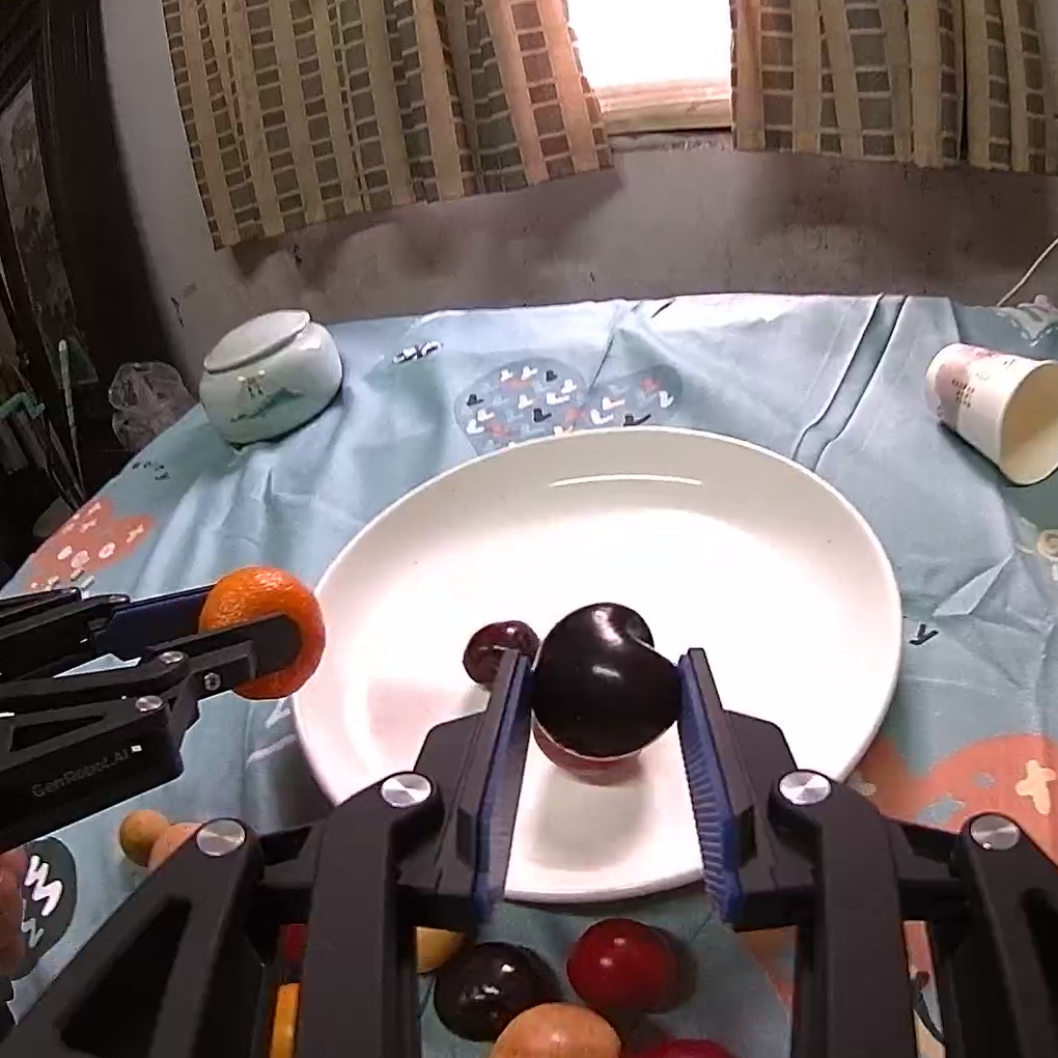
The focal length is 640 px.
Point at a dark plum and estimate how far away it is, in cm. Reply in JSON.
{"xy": [607, 693], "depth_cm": 11.4}
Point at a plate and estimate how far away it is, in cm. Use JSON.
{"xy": [746, 557], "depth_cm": 29.7}
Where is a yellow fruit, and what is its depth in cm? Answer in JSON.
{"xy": [561, 1054], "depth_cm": 11.0}
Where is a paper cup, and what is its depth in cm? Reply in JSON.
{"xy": [1010, 408], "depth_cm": 28.5}
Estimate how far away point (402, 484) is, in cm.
40.3
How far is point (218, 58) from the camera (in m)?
0.84
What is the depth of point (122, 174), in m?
1.09
